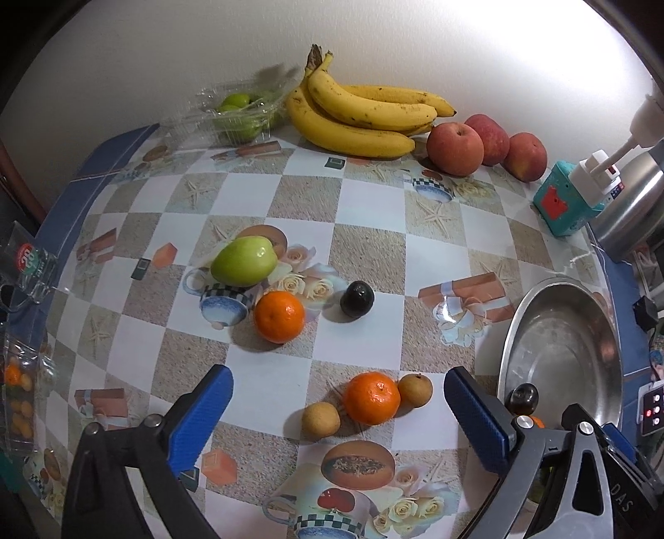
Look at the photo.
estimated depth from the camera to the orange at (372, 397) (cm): 14.8
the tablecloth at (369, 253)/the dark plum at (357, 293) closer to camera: dark plum
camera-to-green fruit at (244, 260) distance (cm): 18.1
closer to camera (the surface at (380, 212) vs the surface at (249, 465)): surface at (249, 465)
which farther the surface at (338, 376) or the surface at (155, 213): surface at (155, 213)
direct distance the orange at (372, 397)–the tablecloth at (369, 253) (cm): 12.4
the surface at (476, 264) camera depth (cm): 22.4
